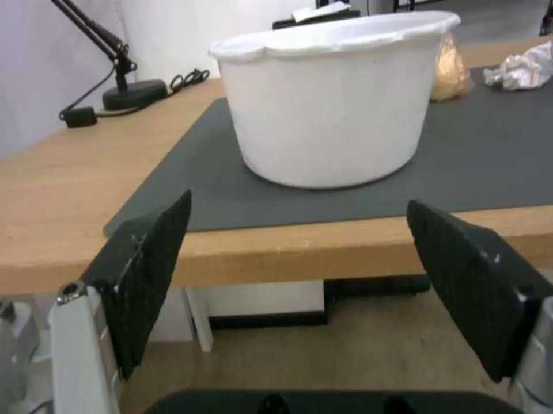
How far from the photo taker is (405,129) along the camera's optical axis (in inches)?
9.00

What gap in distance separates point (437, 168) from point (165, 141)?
0.343m

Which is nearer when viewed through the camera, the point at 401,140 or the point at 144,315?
the point at 144,315

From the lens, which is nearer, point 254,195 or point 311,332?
point 254,195

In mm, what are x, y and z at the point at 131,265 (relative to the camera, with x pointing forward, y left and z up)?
(82, 43, -13)

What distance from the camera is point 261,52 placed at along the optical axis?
7.73 inches

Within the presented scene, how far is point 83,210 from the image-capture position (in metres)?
0.274

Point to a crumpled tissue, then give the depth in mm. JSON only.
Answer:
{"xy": [521, 69], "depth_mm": 378}

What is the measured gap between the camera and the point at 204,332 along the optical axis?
3.550 feet

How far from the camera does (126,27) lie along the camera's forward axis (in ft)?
2.645

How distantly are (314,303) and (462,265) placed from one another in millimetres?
1031

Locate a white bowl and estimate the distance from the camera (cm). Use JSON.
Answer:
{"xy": [334, 103], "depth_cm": 20.2}

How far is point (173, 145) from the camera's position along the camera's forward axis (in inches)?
15.27

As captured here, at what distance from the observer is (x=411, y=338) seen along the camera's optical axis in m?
1.035

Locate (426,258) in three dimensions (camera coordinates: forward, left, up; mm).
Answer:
(111, -59, -15)

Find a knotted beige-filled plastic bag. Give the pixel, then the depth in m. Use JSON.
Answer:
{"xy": [450, 71], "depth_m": 0.369}

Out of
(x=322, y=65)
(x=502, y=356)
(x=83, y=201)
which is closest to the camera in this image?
(x=502, y=356)

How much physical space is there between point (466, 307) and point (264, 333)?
1.102m

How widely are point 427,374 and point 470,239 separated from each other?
1.039 m

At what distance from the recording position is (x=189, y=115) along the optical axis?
0.501 meters
